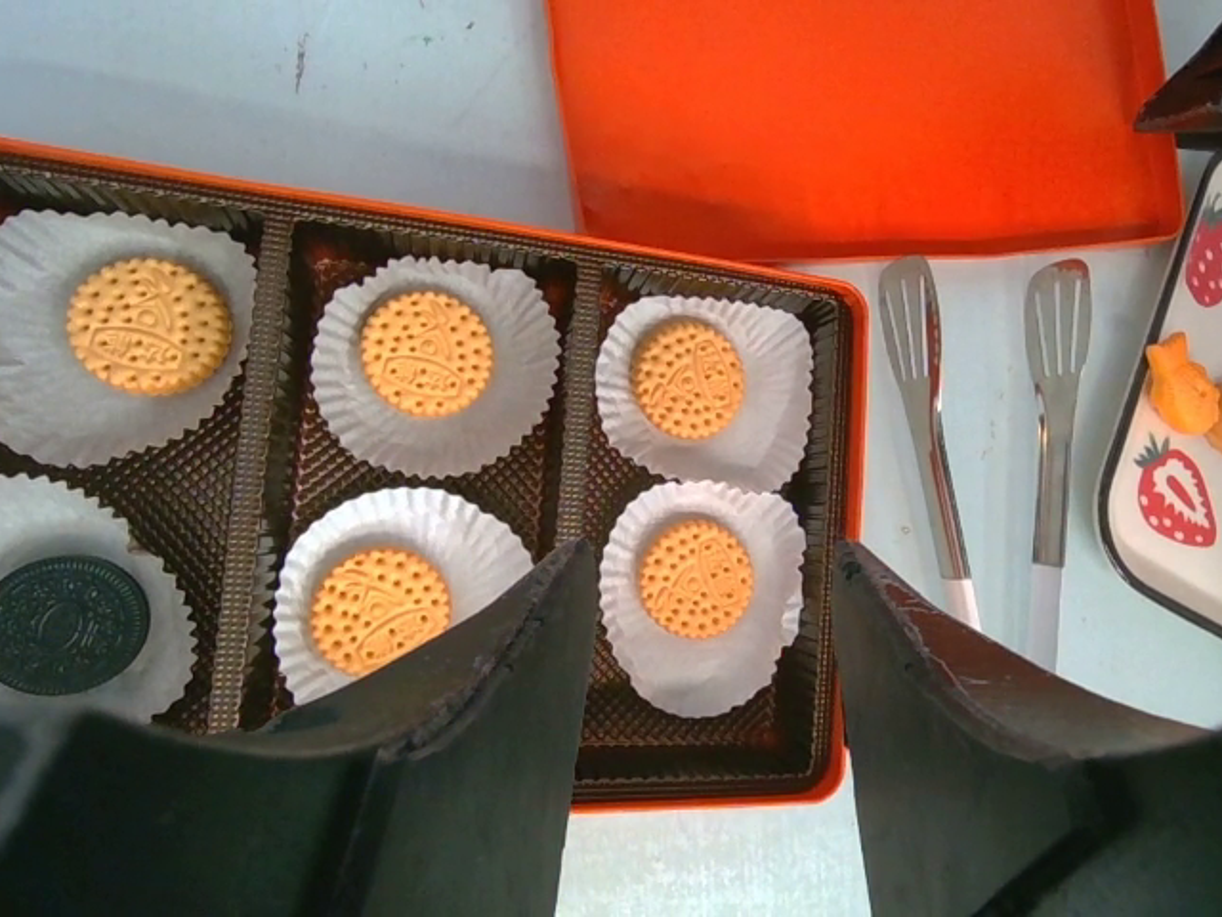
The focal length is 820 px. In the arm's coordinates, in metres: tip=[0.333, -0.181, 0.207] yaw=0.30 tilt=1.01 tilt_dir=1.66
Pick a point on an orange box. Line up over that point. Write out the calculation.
Orange box: at (709, 793)
Where the gripper would land: (562, 550)
Error right in the picture ≈ 0.050 m
Error up in the picture ≈ -0.090 m
Picture right, in the arm's axes = (cos(yaw), sin(yaw)) = (cos(0.30), sin(0.30)) = (0.955, 0.296)
Picture up, in the arm's axes = (-sin(yaw), cos(yaw)) = (-0.296, 0.955)
Move = error right * picture right + error up * picture up = 0.050 * (0.955, 0.296) + (-0.090) * (-0.296, 0.955) = (0.074, -0.071) m
Goal = tip + move = (0.333, -0.181) + (0.074, -0.071) = (0.407, -0.252) m
Length of the move = sqrt(0.074^2 + (-0.071)^2) = 0.103 m
Lined up already (within 0.02 m)? 0.103 >= 0.02, so no
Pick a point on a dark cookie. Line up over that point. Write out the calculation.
Dark cookie: at (62, 623)
Where the gripper would land: (562, 550)
Error right in the picture ≈ -0.164 m
Error up in the picture ≈ -0.023 m
Picture right, in the arm's axes = (cos(yaw), sin(yaw)) = (cos(0.30), sin(0.30)) = (0.955, 0.296)
Picture up, in the arm's axes = (-sin(yaw), cos(yaw)) = (-0.296, 0.955)
Move = error right * picture right + error up * picture up = -0.164 * (0.955, 0.296) + (-0.023) * (-0.296, 0.955) = (-0.150, -0.071) m
Goal = tip + move = (0.333, -0.181) + (-0.150, -0.071) = (0.183, -0.252) m
Length of the move = sqrt((-0.150)^2 + (-0.071)^2) = 0.166 m
Lined up already (within 0.02 m)? 0.166 >= 0.02, so no
